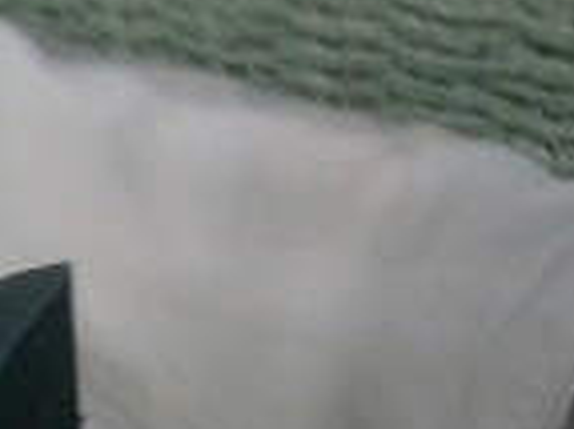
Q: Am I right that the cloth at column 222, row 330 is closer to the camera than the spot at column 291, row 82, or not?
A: yes
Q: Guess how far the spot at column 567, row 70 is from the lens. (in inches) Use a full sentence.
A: In this image, the depth of the spot at column 567, row 70 is roughly 6.9 inches.
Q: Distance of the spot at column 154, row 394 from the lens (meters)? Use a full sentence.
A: Measured from the camera, the spot at column 154, row 394 is 0.158 meters away.
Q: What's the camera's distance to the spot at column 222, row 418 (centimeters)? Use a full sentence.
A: The depth of the spot at column 222, row 418 is 15.3 centimeters.
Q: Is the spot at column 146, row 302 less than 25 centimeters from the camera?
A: yes
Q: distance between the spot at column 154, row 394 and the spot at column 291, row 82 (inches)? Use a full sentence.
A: distance from the spot at column 154, row 394 to the spot at column 291, row 82 is roughly 3.4 inches
